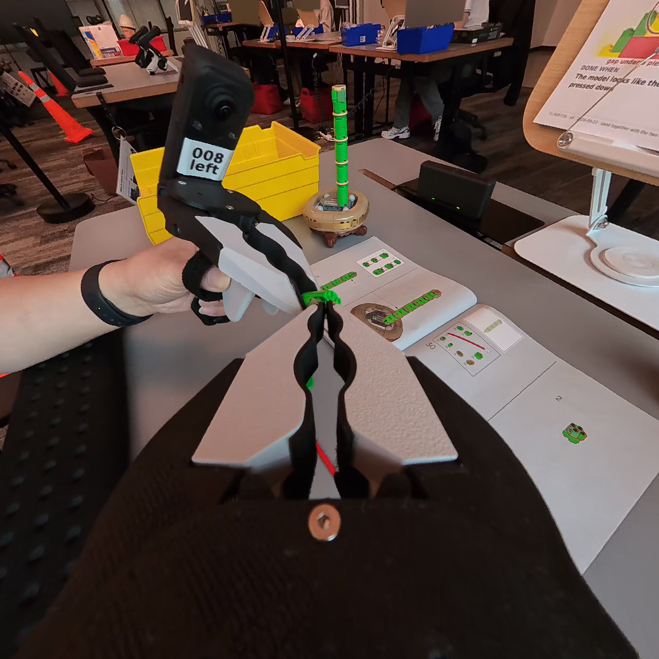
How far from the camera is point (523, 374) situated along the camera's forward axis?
0.879 ft

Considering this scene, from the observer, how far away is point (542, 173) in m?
2.10

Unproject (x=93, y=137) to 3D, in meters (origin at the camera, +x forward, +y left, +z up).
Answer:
(3.729, 3.182, 2.594)

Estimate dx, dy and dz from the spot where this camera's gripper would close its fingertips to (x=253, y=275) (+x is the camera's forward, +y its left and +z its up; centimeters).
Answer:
(1.3, 4.4, 1.9)

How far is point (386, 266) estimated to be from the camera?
0.39 meters

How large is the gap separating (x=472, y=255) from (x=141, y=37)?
215.6 cm

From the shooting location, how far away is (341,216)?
15.48 inches

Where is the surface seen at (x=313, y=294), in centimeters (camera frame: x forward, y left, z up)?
(16.2, 0.9, 2.1)

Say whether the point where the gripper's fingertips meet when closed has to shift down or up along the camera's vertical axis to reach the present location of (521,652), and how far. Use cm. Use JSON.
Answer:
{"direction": "down", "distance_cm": 5.6}

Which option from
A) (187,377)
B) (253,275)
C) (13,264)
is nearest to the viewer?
(253,275)

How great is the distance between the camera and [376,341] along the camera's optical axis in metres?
0.10

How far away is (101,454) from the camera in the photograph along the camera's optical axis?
231 mm

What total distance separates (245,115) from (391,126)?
11.739ft

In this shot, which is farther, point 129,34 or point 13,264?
point 129,34

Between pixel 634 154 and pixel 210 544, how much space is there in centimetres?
39.3

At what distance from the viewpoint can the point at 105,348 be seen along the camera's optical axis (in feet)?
1.01

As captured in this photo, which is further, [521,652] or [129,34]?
[129,34]

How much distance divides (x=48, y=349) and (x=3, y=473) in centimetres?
11.0

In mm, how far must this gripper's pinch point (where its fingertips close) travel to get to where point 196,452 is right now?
101

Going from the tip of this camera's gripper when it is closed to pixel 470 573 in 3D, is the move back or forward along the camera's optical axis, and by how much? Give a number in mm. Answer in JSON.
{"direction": "back", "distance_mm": 109}

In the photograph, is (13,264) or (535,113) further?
(13,264)

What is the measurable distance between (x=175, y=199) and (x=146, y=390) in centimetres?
20.1

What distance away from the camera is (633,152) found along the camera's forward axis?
0.24 meters

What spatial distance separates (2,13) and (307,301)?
21.160 ft

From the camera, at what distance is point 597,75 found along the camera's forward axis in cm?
26.4

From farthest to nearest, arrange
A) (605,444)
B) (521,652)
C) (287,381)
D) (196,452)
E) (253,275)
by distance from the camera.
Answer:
(605,444)
(253,275)
(287,381)
(196,452)
(521,652)

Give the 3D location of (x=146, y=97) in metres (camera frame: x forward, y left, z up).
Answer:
(1.228, 0.812, 1.031)
